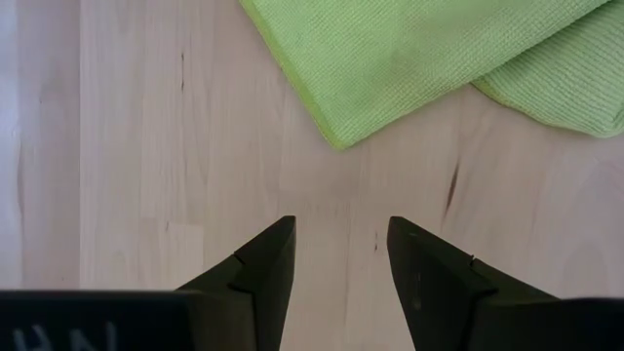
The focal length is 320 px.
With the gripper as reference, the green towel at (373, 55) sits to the right.
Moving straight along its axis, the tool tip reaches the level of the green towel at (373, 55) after nine centimetres.
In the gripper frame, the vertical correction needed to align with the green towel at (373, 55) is six centimetres up.
